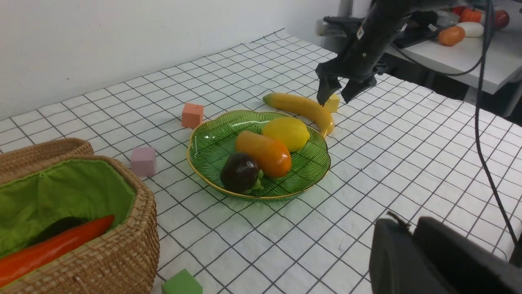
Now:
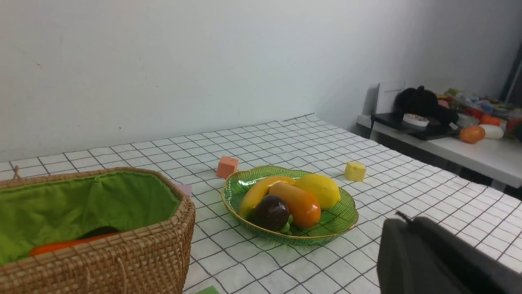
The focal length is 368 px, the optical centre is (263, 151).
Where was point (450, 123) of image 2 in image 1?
[429, 25]
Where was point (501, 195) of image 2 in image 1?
[476, 110]
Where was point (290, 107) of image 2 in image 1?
[257, 26]
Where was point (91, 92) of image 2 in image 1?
[25, 46]
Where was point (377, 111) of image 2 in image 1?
[353, 14]
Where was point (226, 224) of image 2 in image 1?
[196, 185]
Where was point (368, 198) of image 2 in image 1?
[341, 132]
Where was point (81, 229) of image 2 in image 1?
[40, 224]
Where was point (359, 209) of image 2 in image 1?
[332, 147]
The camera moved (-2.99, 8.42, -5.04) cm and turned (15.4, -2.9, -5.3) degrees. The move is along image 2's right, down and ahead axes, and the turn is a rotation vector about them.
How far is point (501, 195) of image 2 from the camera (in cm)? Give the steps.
Same point in image 1: (476, 110)
Lens distortion: small
Corrected for the turn = (476, 110) rotated by (-15.4, 2.9, 5.3) degrees = (503, 232)
Shift in y = 232 - 195 = 37 px
Pixels from centre = 232 - 151 = 81 px
Depth = (focal length × move down - pixels from centre × move ahead) / shift = (368 × 8.42 - 81 × (-5.04)) / 37 = (3098.56 - (-408.24)) / 37 = 3506.8 / 37 = 94.8 cm
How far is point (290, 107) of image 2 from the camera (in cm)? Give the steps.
Same point in image 1: (257, 26)
Lens distortion: small
Corrected for the turn = (257, 26) rotated by (-15.4, 2.9, 5.3) degrees = (282, 130)
Shift in y = 130 - 107 = 23 px
Pixels from centre = 130 - 151 = -21 px
Depth = (focal length × move down - pixels from centre × move ahead) / shift = (368 × 8.42 - (-21) × (-5.04)) / 23 = (3098.56 - 105.84) / 23 = 2992.72 / 23 = 130.1 cm
